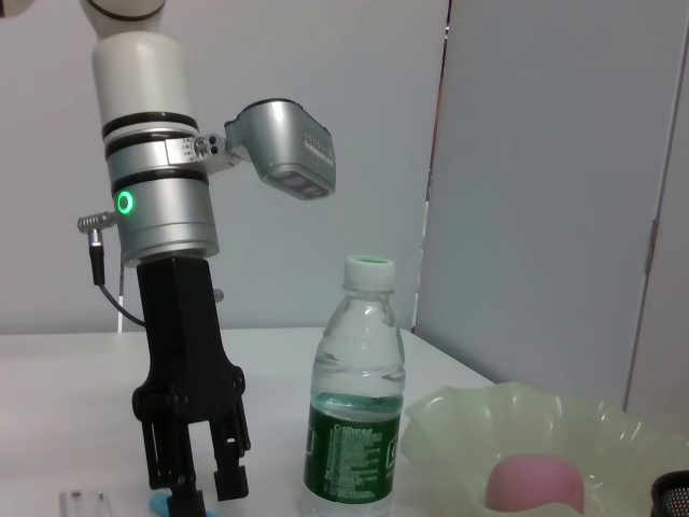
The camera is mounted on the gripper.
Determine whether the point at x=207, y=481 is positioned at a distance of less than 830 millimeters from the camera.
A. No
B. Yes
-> B
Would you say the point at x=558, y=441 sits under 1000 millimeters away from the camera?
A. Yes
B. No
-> A
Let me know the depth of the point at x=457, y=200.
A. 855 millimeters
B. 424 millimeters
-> A
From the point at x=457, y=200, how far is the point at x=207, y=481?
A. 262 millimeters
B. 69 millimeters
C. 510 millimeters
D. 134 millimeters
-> C
